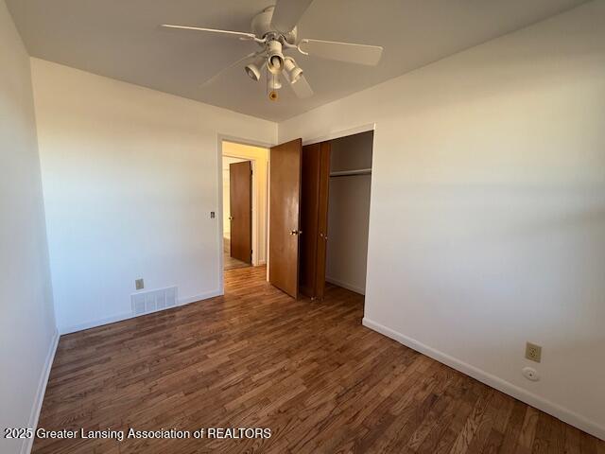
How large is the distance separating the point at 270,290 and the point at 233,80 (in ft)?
8.58

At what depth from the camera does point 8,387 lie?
112 cm

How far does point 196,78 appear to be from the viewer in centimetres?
232

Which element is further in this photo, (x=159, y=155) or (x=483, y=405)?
(x=159, y=155)

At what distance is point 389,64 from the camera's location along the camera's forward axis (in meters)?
2.01

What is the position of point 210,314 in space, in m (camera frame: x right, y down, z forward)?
(-1.05, 1.00, 2.80)

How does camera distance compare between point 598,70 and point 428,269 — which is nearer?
point 598,70

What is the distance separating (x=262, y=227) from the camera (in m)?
4.75

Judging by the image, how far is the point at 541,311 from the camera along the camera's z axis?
159 centimetres

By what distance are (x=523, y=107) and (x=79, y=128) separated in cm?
355

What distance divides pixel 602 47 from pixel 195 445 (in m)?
3.12

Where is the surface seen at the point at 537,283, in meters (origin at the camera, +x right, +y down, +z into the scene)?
(1.53, 0.37, 1.59)

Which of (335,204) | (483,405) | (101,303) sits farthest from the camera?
(335,204)

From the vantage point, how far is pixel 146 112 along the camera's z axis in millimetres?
2582

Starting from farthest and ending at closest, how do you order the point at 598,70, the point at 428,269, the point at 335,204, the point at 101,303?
the point at 335,204, the point at 101,303, the point at 428,269, the point at 598,70

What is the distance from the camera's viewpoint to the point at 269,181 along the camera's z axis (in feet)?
11.8

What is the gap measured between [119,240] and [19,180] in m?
1.13

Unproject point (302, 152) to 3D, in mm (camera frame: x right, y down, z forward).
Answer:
(-6, -951, 3139)

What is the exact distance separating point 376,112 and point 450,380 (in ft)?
7.83

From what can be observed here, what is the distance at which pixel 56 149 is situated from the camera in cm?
217

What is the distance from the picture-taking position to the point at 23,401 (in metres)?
1.29

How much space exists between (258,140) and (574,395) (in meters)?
3.78

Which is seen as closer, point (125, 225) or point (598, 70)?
point (598, 70)
